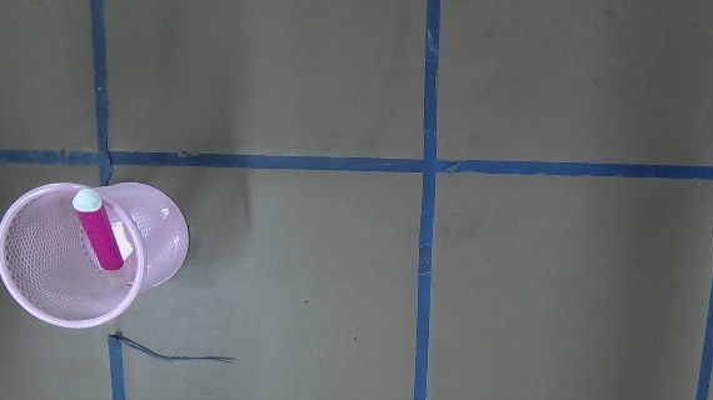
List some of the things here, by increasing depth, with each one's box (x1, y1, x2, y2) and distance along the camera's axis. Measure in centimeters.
1. magenta marker: [73, 188, 124, 270]; 33.2 cm
2. pink mesh basket: [0, 182, 189, 329]; 39.6 cm

